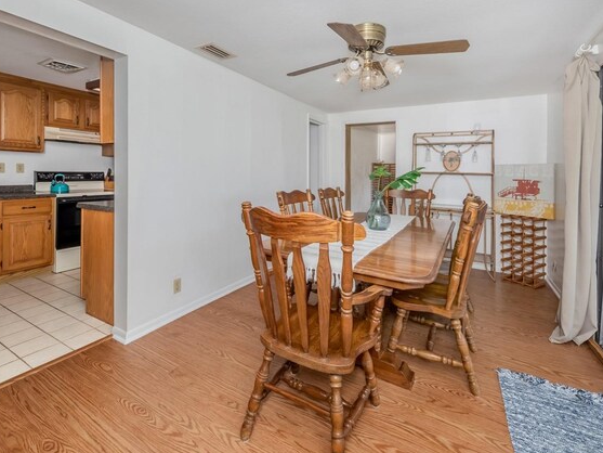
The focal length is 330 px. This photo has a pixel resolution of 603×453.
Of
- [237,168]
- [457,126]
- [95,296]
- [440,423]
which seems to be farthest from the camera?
[457,126]

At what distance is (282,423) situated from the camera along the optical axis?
1654 mm

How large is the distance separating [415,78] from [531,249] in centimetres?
233

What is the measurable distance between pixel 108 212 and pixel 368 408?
228cm

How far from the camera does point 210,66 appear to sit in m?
2.96

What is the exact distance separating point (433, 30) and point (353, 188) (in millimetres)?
3872

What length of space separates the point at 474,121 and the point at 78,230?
5.10 meters

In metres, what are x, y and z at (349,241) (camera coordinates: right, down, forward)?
(0.16, 0.05, 1.14)

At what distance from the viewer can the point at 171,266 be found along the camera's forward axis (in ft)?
9.03

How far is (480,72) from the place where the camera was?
305cm

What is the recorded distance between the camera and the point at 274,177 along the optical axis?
394cm

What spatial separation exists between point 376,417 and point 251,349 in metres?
0.97

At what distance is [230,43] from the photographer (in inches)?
101

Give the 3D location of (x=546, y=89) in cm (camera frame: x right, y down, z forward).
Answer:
(269, -151, 357)

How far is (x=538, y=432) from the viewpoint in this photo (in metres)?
1.53

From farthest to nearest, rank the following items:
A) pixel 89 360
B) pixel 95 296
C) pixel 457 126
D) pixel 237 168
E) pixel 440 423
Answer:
pixel 457 126 → pixel 237 168 → pixel 95 296 → pixel 89 360 → pixel 440 423

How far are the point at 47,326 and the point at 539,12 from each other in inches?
160

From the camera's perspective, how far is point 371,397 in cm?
172

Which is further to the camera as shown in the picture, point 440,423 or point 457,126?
point 457,126

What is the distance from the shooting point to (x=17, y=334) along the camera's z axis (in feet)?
8.35

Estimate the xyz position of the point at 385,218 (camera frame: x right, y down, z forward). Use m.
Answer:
(0.65, -0.06, 2.56)

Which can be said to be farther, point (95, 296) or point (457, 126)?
point (457, 126)
